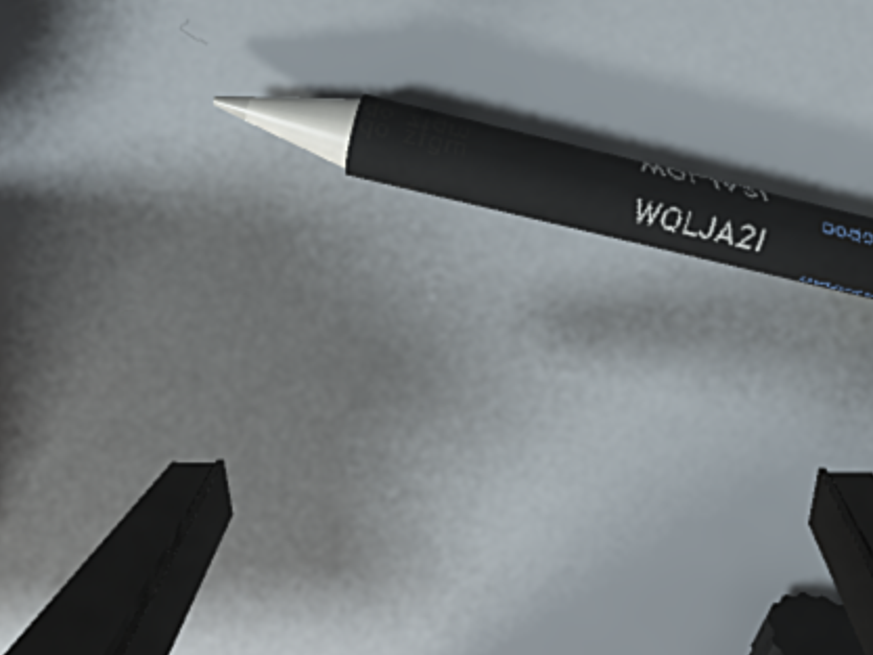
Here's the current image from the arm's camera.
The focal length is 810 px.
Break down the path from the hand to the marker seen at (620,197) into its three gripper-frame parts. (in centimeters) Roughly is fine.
right: 2 / up: 3 / forward: 4
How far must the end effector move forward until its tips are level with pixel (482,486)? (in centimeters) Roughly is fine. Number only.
5
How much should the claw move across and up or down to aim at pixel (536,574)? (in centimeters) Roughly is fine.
right: 0 / down: 6
